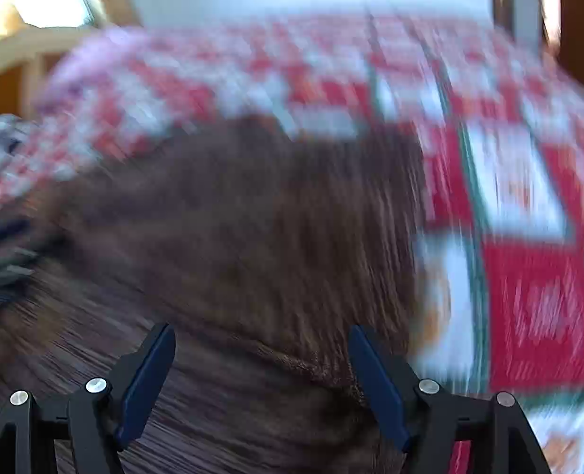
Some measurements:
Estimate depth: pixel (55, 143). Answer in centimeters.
48.1
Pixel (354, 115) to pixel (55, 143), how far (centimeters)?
64.6
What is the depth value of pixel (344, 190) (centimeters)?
18.2
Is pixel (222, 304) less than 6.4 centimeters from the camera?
No
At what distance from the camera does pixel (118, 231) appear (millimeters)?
195
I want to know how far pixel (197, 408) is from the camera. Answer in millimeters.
118
